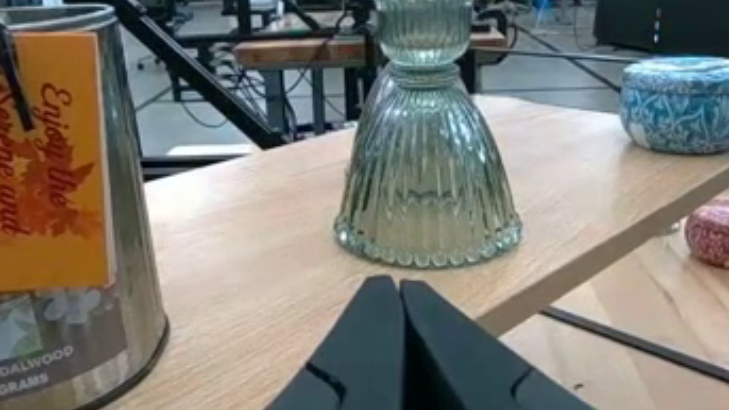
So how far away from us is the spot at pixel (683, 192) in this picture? 0.293 metres.
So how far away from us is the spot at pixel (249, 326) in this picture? 0.201 metres.
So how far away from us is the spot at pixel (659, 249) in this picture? 0.596 metres.
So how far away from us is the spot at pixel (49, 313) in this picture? 0.149 metres.
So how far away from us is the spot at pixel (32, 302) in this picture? 0.146 metres.
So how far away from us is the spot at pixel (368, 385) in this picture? 0.071 metres.
